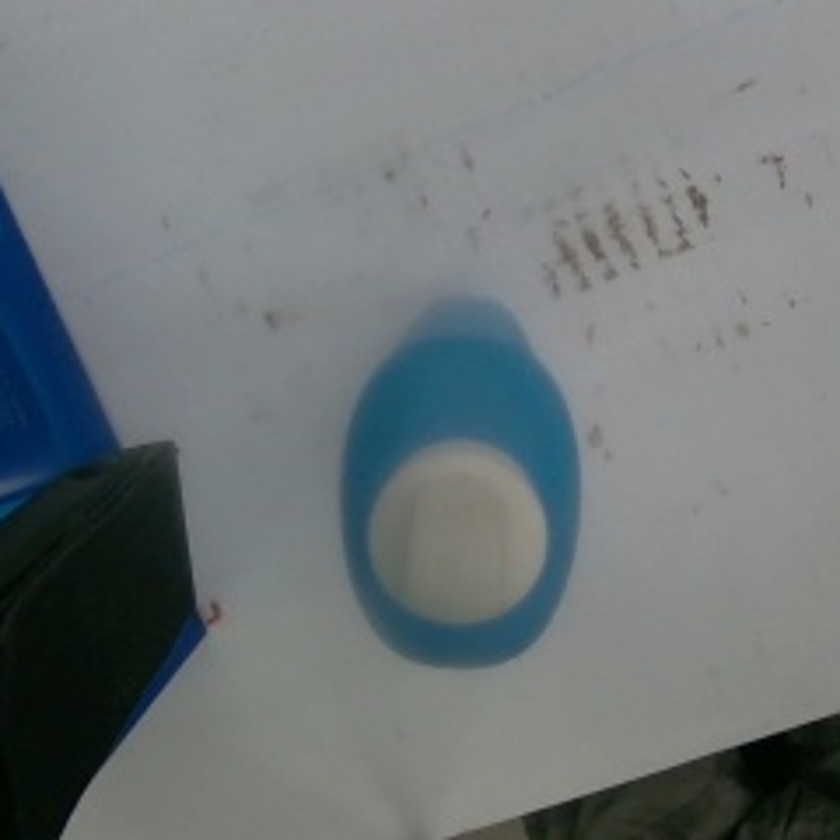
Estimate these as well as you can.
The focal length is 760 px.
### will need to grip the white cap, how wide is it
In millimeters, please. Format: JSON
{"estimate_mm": 32}

